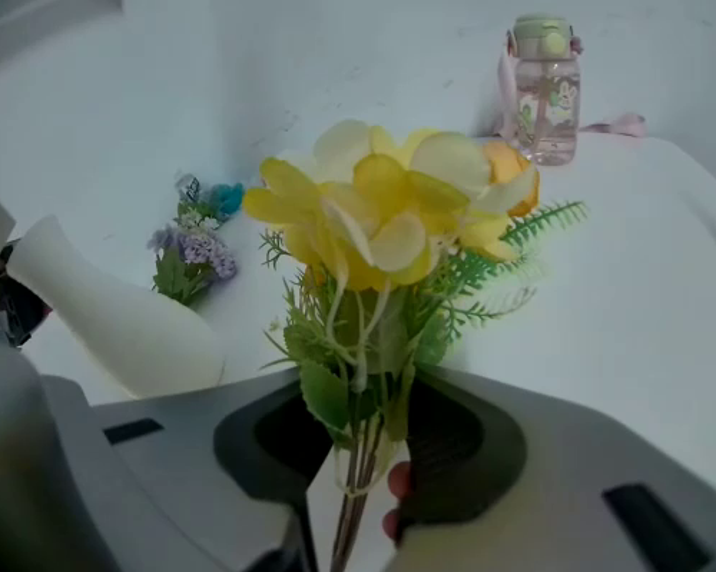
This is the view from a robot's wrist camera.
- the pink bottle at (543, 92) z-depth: 0.129 m
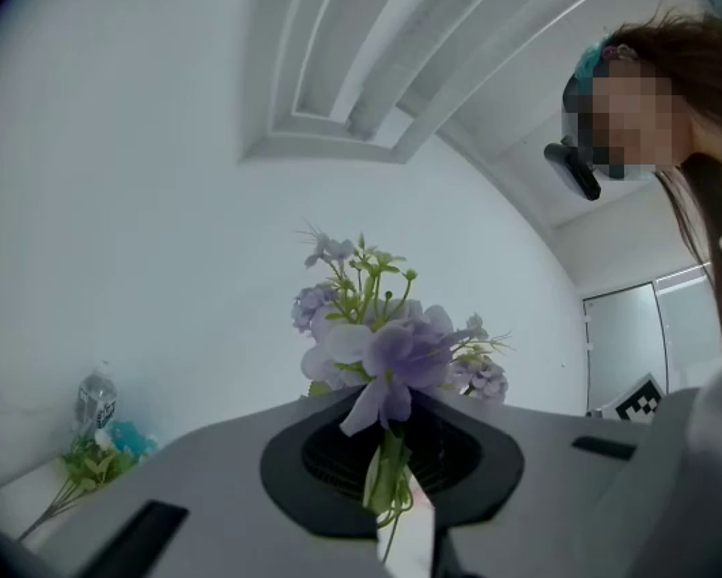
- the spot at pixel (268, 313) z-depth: 0.496 m
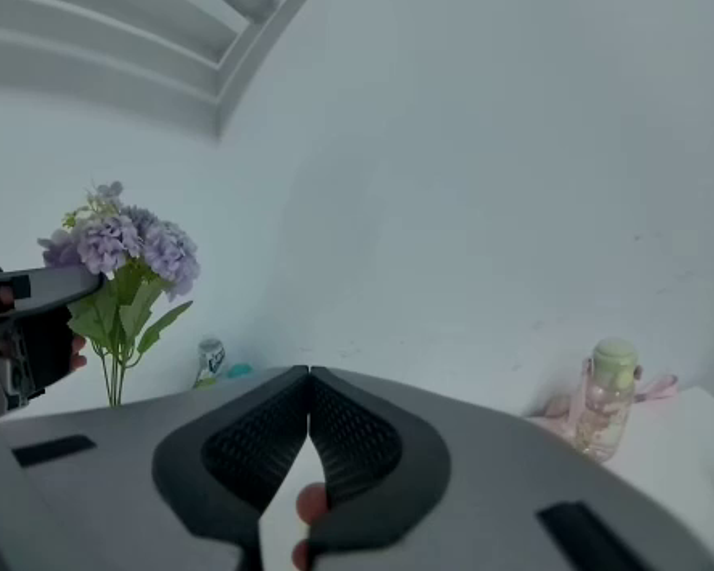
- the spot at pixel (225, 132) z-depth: 0.639 m
